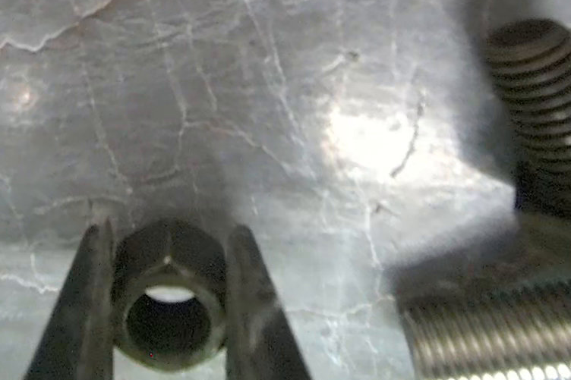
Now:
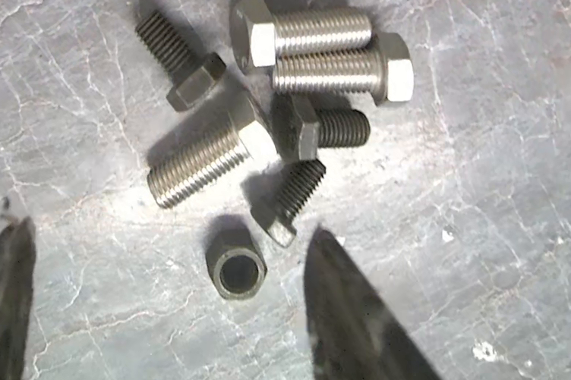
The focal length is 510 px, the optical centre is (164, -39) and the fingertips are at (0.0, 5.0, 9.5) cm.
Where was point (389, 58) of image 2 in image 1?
out of view
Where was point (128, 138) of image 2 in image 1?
[374, 235]
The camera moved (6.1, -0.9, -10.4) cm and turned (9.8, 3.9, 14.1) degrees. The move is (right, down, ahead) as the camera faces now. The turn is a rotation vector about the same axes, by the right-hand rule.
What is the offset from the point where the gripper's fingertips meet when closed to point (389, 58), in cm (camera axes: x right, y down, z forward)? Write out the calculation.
Match in image 1: out of view, so can't triangulate
Estimated depth ~ 17.9 cm
Right of the camera ~ 7.9 cm
Down from the camera ~ 3.2 cm
From the fingertips = (right, down, depth) - fingertips = (7.9, 3.2, 17.9) - (0.0, 5.0, 9.5) = (7.9, -1.8, 8.4) cm
Between the fingers? no
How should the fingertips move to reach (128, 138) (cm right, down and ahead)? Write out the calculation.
Match in image 1: (374, 235)
Lens distortion: small
With the camera's turn undone = (374, 235) rotated by (-9.8, -3.9, -14.1) degrees = (429, 285)
Shift in x = 429 - 128 = 301 px
Pixels from centre = 429 - 164 = 265 px
Depth = (focal length * move right - pixels from centre * move ahead) / shift = (510 * 6.1 - 265 * (-10.4)) / 301 = (3111 - (-2756)) / 301 = 5867 / 301 = 19.5 cm
Right of the camera ~ -1.4 cm
Down from the camera ~ 6.3 cm
From the fingertips = (right, down, depth) - fingertips = (-1.4, 6.3, 19.5) - (0.0, 5.0, 9.5) = (-1.4, 1.3, 10.0) cm
Between the fingers? no
